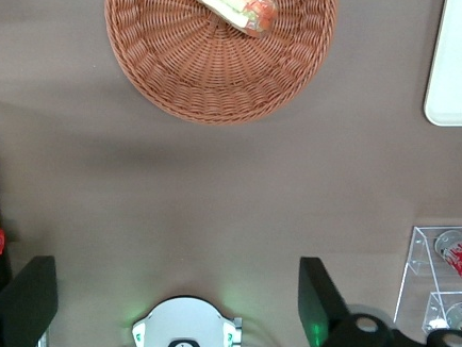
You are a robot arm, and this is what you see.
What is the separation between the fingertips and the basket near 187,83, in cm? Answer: 44.8 cm.
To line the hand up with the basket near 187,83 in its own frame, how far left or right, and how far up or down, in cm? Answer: Left: 1.9 cm / up: 4.8 cm.
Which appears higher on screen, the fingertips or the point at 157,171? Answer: The point at 157,171.
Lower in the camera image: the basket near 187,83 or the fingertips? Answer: The fingertips.
